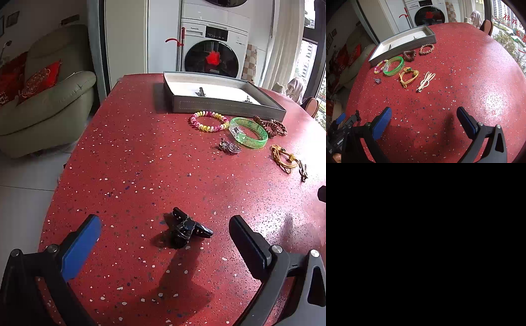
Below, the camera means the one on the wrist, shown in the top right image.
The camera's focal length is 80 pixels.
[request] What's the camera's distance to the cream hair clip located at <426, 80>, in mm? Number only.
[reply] 168
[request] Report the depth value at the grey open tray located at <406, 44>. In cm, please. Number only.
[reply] 23.5
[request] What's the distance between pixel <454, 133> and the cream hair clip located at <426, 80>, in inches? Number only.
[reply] 4.7
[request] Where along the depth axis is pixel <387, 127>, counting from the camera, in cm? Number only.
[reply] 13.5
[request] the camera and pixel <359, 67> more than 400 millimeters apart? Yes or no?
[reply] Yes.
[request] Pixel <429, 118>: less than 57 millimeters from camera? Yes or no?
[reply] No.
